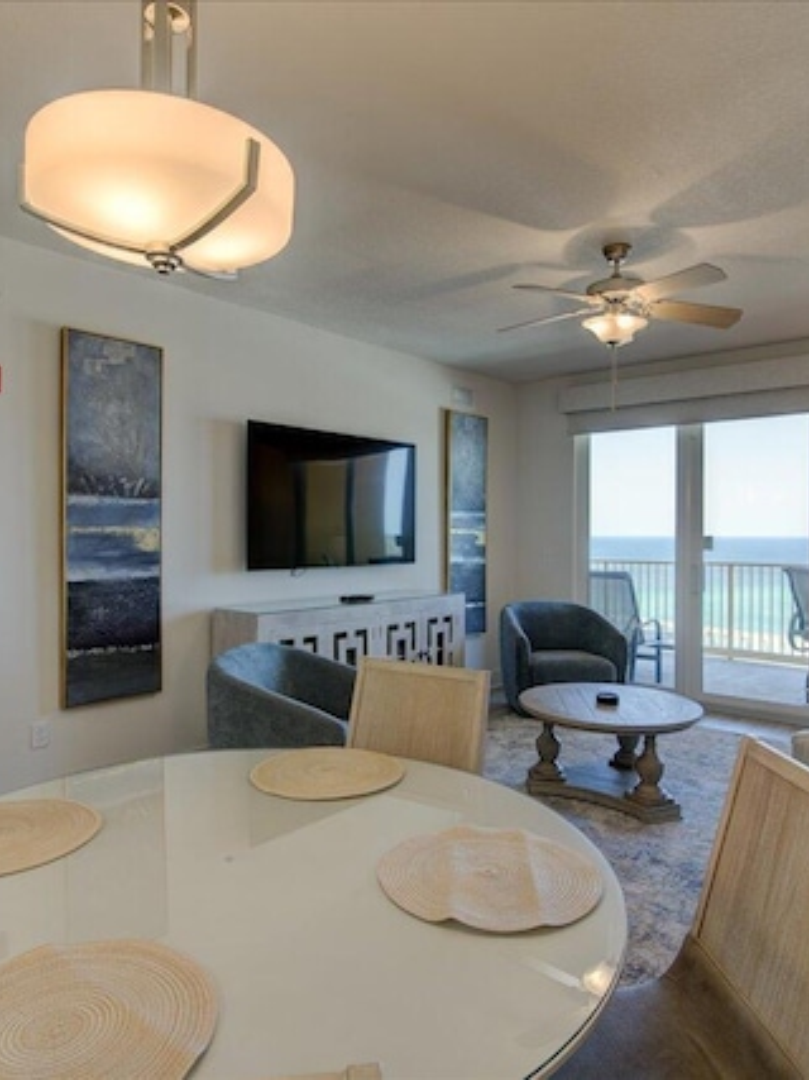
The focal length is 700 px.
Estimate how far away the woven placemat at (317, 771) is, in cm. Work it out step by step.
Edge pixels: (249, 774), (405, 774)
True span ≈ 36.7 cm
Apparent span = 405 − 249 = 156 px
Depth = focal length × true span ÷ apparent span = 700 × 36.7 ÷ 156 = 164.7 cm
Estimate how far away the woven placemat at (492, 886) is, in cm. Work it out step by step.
Edge pixels: (377, 874), (604, 888)
True span ≈ 37.0 cm
Apparent span = √((604 − 377)² + (888 − 874)²) = 227 px
Depth = focal length × true span ÷ apparent span = 700 × 37.0 ÷ 227 = 114.1 cm
